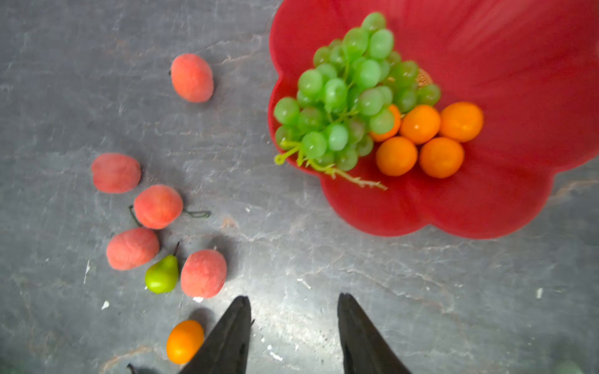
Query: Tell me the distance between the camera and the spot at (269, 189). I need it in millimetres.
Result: Roughly 225 millimetres
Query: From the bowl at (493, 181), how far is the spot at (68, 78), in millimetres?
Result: Roughly 482 millimetres
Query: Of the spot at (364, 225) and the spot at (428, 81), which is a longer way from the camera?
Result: The spot at (428, 81)
